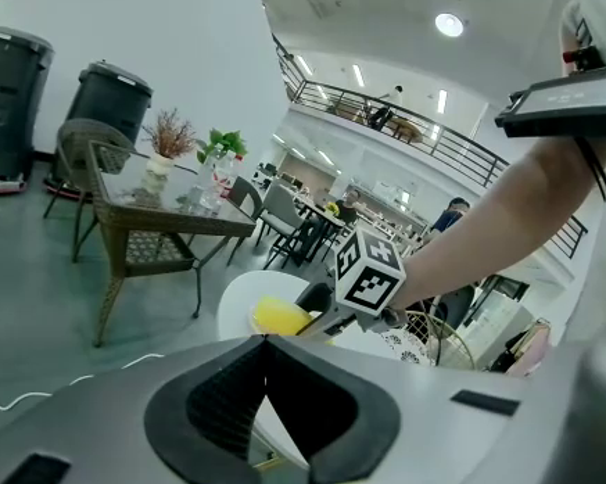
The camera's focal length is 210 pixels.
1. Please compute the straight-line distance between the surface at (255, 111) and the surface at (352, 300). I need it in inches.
130.3 in
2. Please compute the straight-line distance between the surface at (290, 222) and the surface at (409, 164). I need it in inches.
132.6 in
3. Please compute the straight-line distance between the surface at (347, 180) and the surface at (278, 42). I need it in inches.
144.9 in
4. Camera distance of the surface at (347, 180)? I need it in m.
4.662 m
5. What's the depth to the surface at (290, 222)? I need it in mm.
1960 mm
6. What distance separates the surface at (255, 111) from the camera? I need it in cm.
276.1 cm
